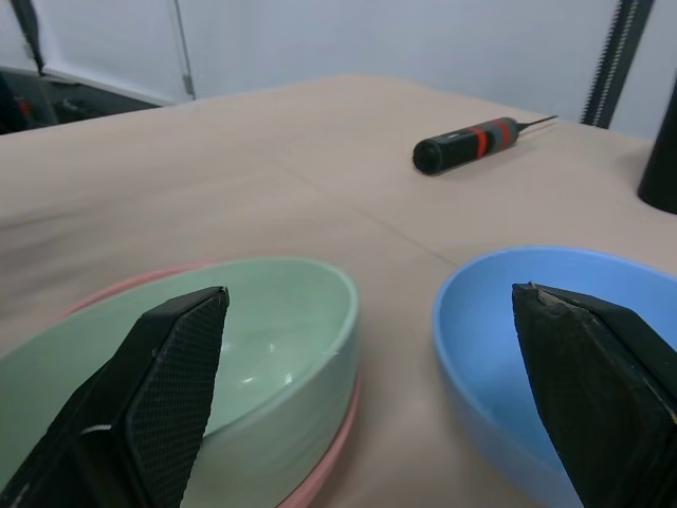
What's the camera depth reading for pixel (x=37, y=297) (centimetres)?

around 26.8 centimetres

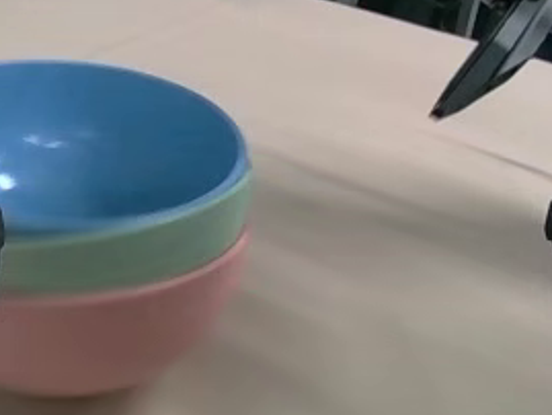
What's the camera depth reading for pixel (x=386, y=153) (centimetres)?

around 52.6 centimetres

